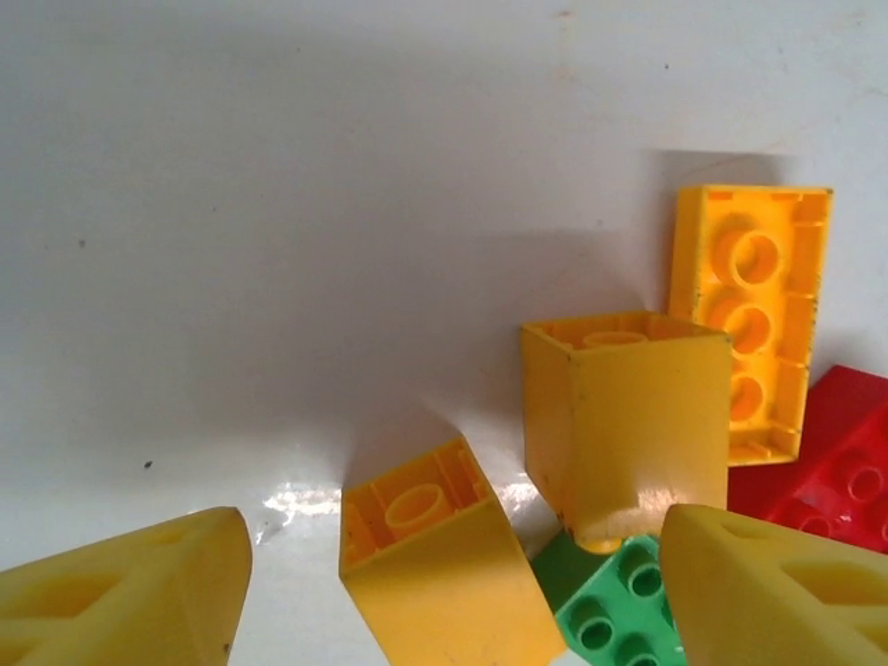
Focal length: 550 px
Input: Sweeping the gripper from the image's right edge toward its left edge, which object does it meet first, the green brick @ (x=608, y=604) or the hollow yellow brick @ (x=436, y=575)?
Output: the green brick
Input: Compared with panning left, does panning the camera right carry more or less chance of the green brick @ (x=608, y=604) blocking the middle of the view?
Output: more
